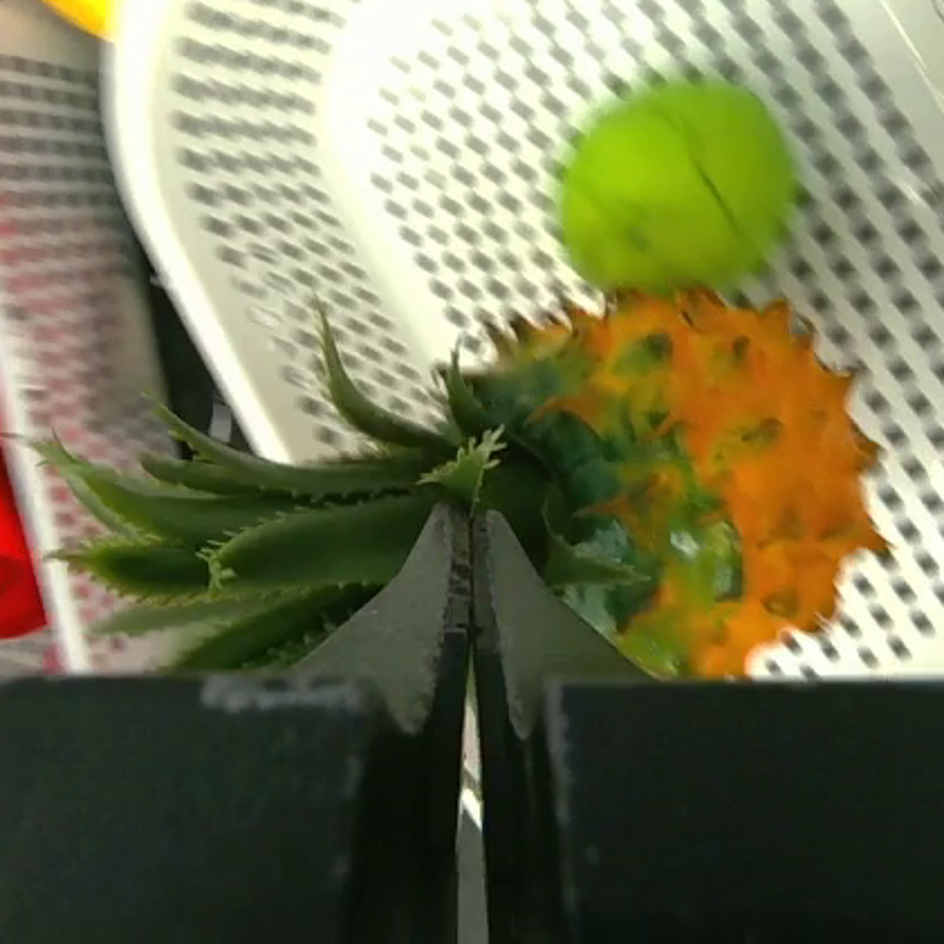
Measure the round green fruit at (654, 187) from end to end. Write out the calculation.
Physical size ≈ 6.6 cm
Endpoints: (555, 194), (799, 178)
Apparent size = √((799 − 555)² + (194 − 178)²) = 245 px
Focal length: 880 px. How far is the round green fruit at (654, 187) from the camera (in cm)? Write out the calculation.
Distance from the camera = focal length × physical size ÷ apparent size = 880 × 6.6 ÷ 245 = 23.7 cm
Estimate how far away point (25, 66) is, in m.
0.332
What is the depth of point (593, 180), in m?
0.240
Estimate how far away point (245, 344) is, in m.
0.288
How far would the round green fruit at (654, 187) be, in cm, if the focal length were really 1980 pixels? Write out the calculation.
Distance from the camera = focal length × physical size ÷ apparent size = 1980 × 6.6 ÷ 245 = 53.3 cm
